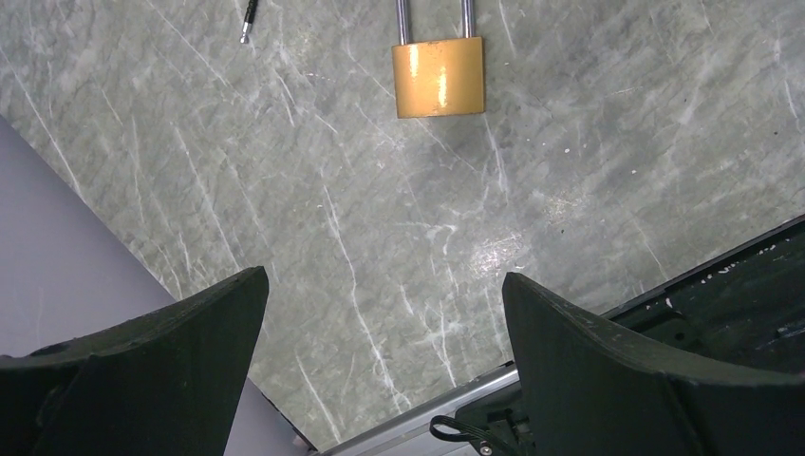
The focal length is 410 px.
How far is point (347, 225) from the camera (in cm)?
32.2
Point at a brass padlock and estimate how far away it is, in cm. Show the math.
Pixel: (437, 66)
Edge pixels: (393, 59), (482, 55)
Span in the image = sqrt((482 - 393)**2 + (59 - 55)**2) = 89 px
Real span ~ 5.5 cm
Distance = focal length * real span / span in the image = 410 * 5.5 / 89 = 25.3 cm
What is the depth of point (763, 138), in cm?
24.2
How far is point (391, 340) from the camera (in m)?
0.351
